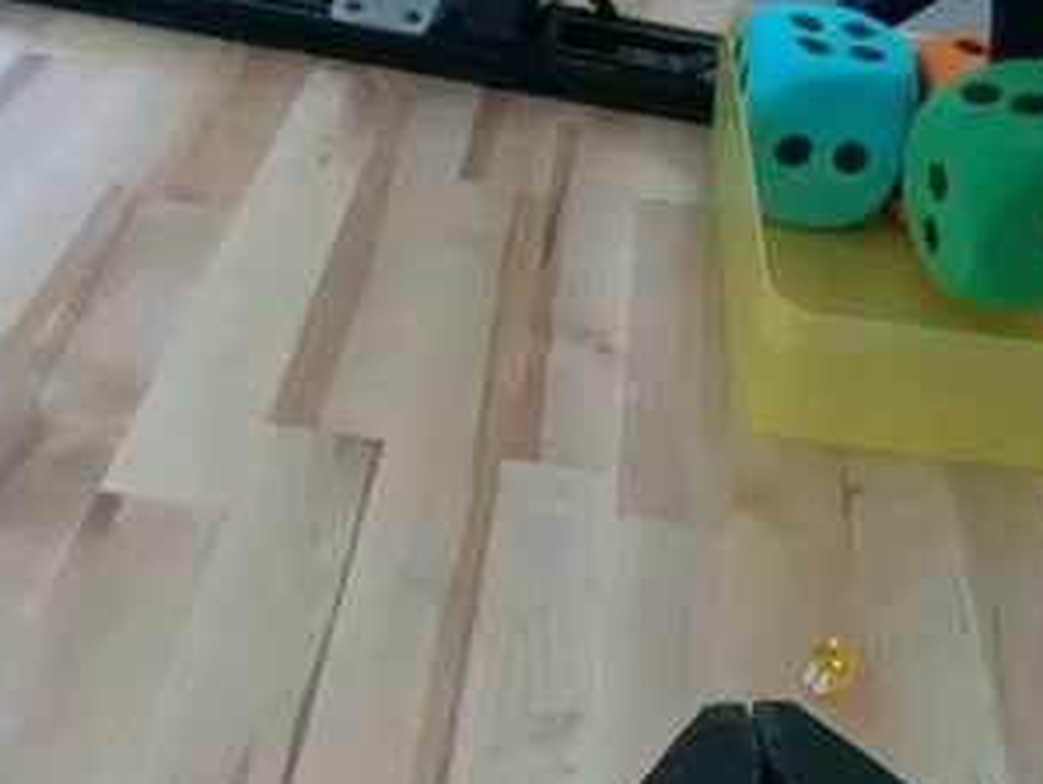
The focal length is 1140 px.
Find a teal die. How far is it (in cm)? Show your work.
Position in the image: (824, 61)
Opposite edges: (826, 5), (826, 225)
Apparent size = 225 - 5 = 220 px
Physical size ≈ 10.6 cm
Distance from the camera = focal length × physical size / apparent size = 1140 × 10.6 / 220 = 54.9 cm
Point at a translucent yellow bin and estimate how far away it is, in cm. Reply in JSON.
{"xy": [887, 365], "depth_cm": 42.5}
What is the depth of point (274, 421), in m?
0.415
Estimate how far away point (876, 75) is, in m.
0.511
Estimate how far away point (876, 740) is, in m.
0.369
